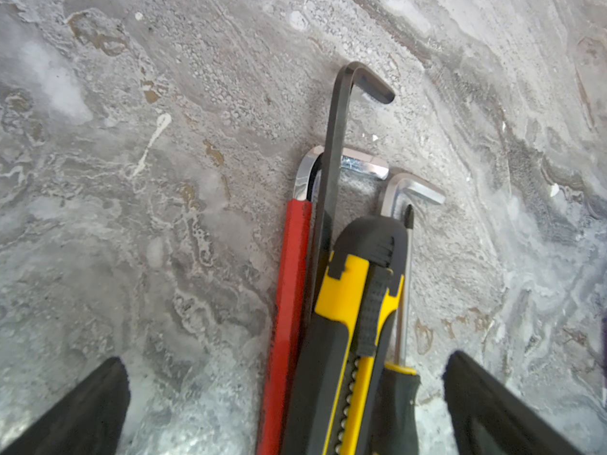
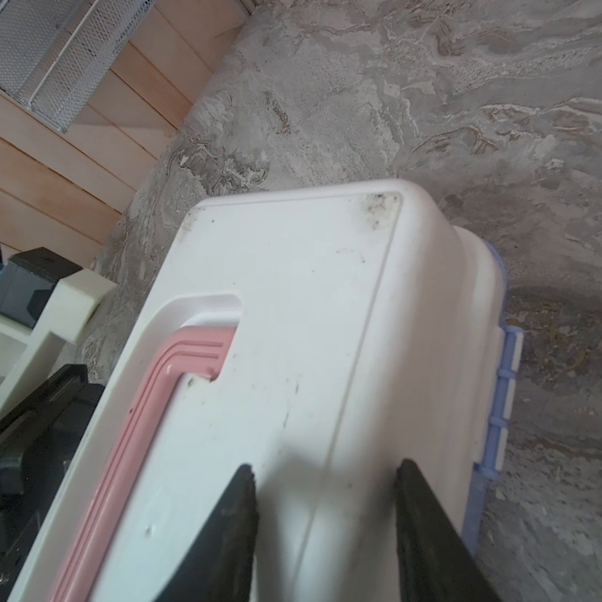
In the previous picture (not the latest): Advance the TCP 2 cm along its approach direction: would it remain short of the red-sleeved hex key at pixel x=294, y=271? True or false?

True.

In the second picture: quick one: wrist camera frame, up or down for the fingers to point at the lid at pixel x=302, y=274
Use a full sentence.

To line up on the lid at pixel x=302, y=274, the camera view shows the gripper should go up.

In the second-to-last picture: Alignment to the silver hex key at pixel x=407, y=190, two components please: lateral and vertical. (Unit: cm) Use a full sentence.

You point straight at the silver hex key at pixel x=407, y=190 after moving 6.8 cm right and 0.7 cm up.

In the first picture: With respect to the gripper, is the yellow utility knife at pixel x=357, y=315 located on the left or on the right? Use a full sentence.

Horizontally, the yellow utility knife at pixel x=357, y=315 is offset from the gripper to the right.

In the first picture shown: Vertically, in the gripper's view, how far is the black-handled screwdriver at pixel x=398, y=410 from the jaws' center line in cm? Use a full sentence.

Relative to where the jaws point in the wrist view, the black-handled screwdriver at pixel x=398, y=410 is 6.0 cm down.

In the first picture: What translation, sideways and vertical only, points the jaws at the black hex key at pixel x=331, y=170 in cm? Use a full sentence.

The alignment correction needed for the black hex key at pixel x=331, y=170 in the tool frame is 2.2 cm right and 2.8 cm up.

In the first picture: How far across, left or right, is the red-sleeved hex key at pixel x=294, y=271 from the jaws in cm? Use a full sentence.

The off-center distance of the red-sleeved hex key at pixel x=294, y=271 from the gripper centerline is 0.5 cm right.

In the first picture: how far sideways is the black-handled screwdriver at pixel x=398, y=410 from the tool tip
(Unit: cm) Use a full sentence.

The lateral shift required before the jaws line up with the black-handled screwdriver at pixel x=398, y=410 is 5.1 cm right.

